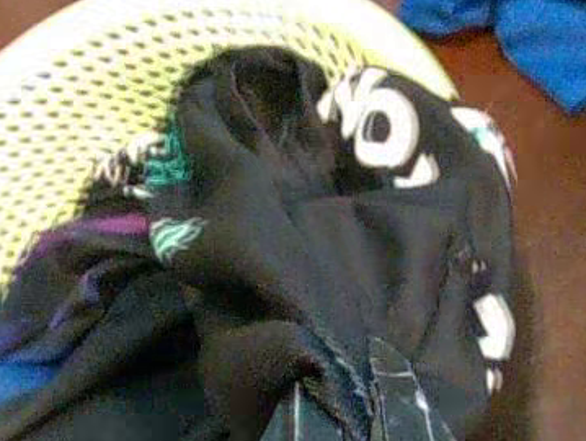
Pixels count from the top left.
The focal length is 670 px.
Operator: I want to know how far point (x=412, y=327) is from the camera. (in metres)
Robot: Around 0.162 metres
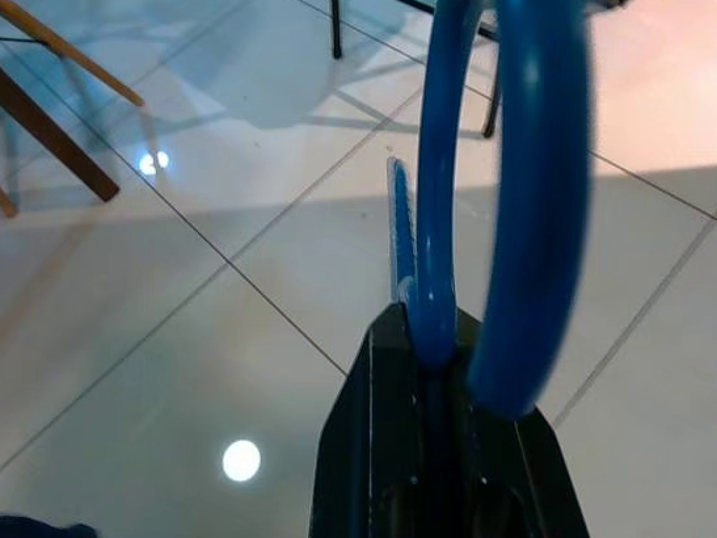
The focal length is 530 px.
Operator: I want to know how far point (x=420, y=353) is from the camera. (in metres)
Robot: Around 0.079 metres
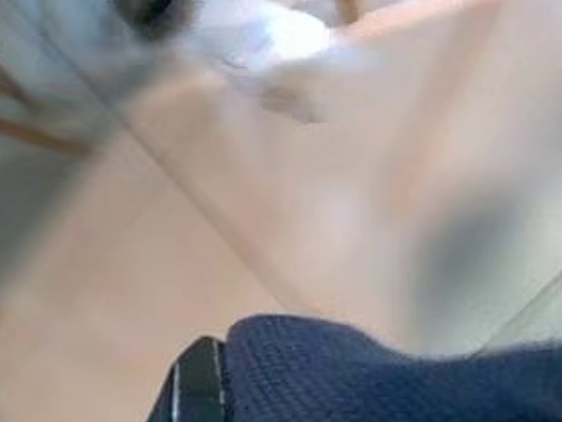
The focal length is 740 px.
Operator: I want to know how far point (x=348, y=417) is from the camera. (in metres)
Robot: Around 0.070 metres
